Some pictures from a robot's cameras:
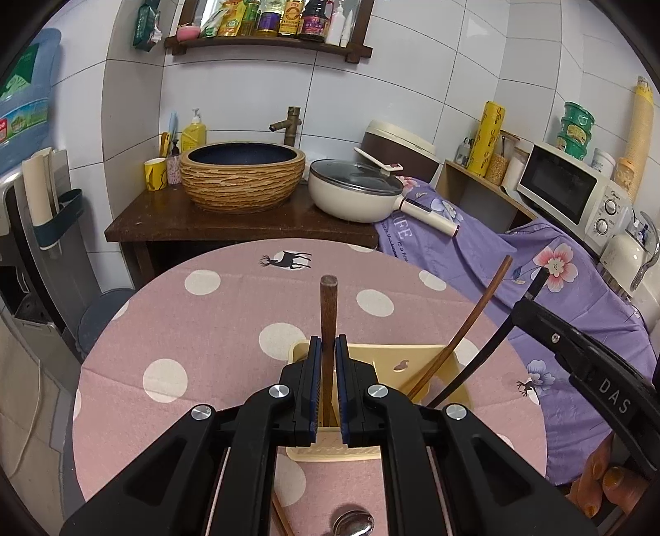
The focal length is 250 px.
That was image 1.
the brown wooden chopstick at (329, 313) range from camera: 12 centimeters
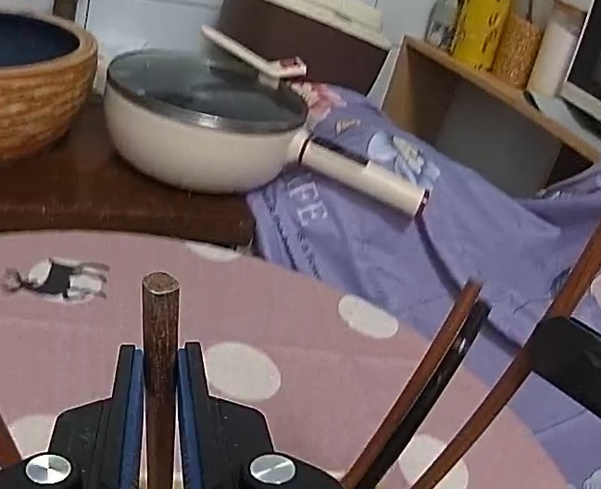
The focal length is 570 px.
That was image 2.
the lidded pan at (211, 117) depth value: 67 centimeters
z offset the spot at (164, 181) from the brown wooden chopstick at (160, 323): 63 centimeters
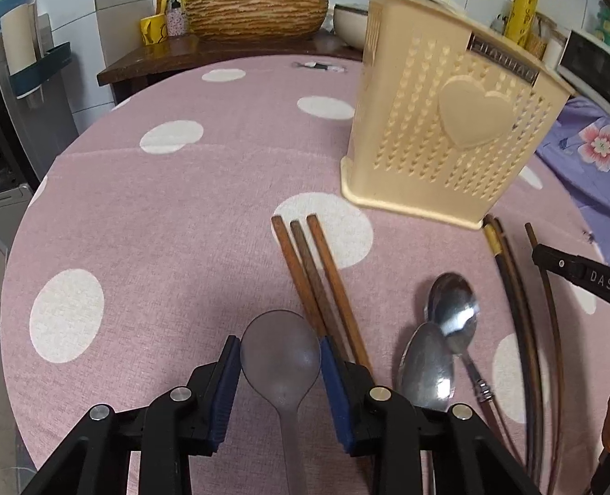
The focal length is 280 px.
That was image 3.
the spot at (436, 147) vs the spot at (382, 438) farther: the spot at (436, 147)
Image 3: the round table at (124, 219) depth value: 18 centimeters
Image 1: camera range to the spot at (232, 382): 30 centimeters
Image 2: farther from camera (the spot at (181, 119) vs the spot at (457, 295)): the spot at (457, 295)
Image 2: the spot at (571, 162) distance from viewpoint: 102 centimeters
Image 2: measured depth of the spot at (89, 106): 88 centimeters
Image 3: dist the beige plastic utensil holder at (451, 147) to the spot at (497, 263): 11 centimeters
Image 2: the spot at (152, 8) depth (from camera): 97 centimeters
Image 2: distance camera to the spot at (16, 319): 46 centimeters
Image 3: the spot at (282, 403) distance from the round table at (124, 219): 17 centimeters
